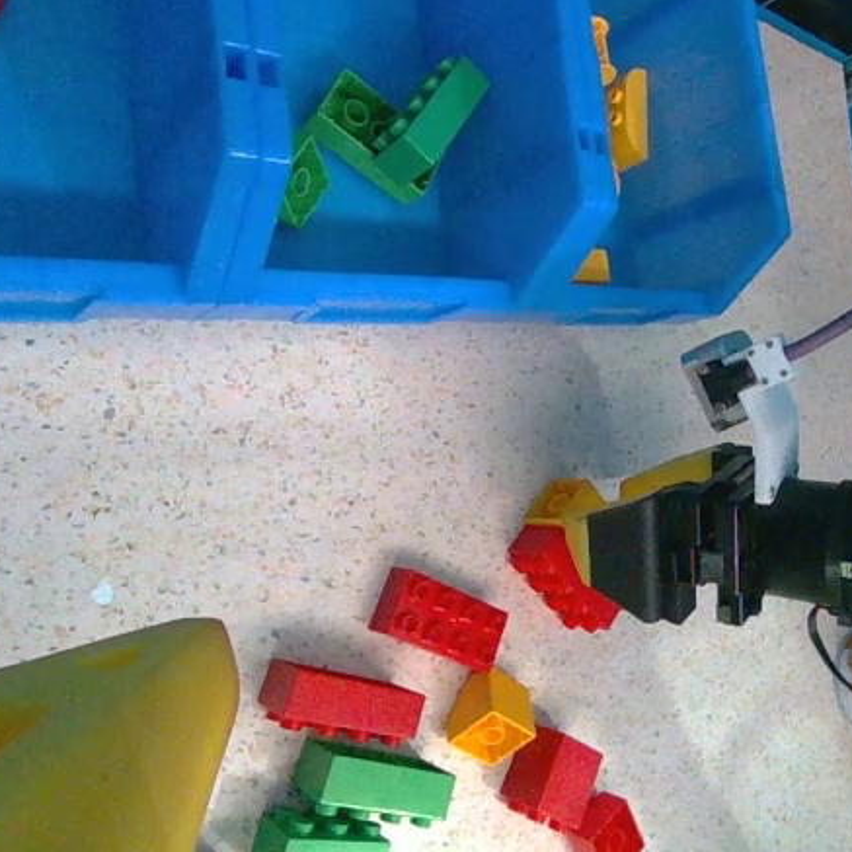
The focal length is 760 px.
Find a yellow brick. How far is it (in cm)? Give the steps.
Pixel: (492, 714)
Edges: (473, 754), (516, 680)
Size in the image = √((516 − 473)² + (754 − 680)²) = 86 px
Actual size ≈ 4.1 cm
Depth = focal length × actual size / size in the image = 760 × 4.1 / 86 = 36.2 cm
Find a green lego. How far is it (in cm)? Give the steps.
Pixel: (353, 782)
Edges: (295, 772), (449, 801)
Size in the image = √((449 − 295)² + (801 − 772)²) = 157 px
Actual size ≈ 6.9 cm
Depth = focal length × actual size / size in the image = 760 × 6.9 / 157 = 33.4 cm
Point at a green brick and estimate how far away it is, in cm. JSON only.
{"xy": [293, 823], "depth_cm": 30.4}
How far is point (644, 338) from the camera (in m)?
0.511
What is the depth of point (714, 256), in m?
0.465
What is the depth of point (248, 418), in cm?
34.1
